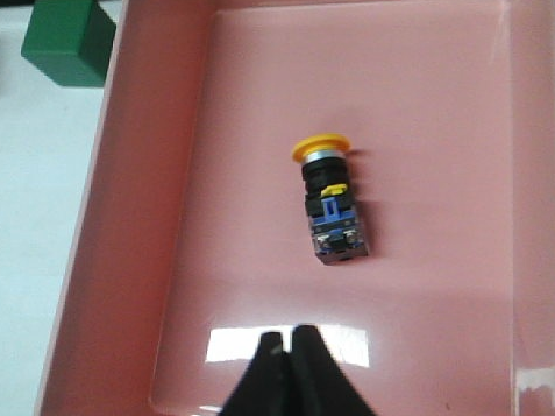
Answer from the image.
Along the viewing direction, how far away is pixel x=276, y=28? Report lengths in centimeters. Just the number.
40.0
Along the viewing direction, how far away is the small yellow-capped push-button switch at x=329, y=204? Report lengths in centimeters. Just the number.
31.7
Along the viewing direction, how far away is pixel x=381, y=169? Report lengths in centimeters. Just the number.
34.9
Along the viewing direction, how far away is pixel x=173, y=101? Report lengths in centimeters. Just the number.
38.7
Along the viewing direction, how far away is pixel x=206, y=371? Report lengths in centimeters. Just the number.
33.9
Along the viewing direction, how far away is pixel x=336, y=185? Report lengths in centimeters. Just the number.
31.9
